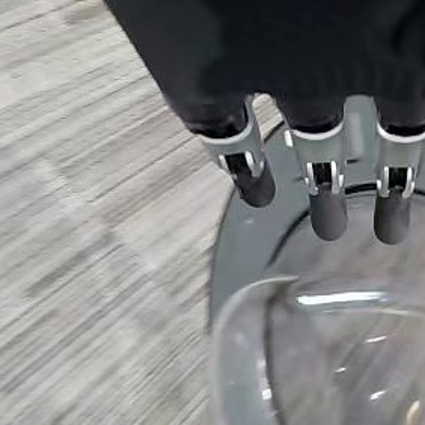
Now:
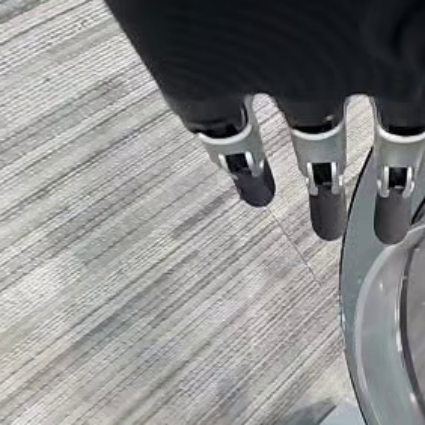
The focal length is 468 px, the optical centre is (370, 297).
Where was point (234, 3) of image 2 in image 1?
on the gripper
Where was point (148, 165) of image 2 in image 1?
out of view
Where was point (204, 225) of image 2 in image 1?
[64, 281]
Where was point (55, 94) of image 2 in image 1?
out of view
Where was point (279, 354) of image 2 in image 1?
[159, 410]
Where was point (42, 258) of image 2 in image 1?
out of view
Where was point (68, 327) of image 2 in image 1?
out of view
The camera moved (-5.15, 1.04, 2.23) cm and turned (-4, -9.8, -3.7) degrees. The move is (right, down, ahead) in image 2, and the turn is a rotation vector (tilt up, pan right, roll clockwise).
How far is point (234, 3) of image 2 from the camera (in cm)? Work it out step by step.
Match in image 1: it moves with the camera, so can't triangulate
Depth ≈ 6.8 cm
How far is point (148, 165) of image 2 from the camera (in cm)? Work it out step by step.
Match in image 1: out of view, so can't triangulate
Depth ≈ 54.9 cm
